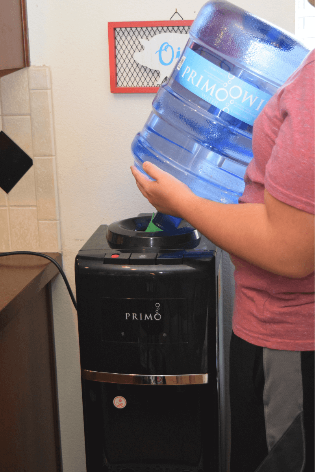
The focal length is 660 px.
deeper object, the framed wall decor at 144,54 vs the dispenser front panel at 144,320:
The framed wall decor.
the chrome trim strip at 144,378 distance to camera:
1.54 metres.
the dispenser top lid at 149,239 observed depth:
1.58 metres.
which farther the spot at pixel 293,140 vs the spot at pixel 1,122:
The spot at pixel 1,122.
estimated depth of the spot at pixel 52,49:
1.87 metres.
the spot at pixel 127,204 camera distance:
1.97 metres.
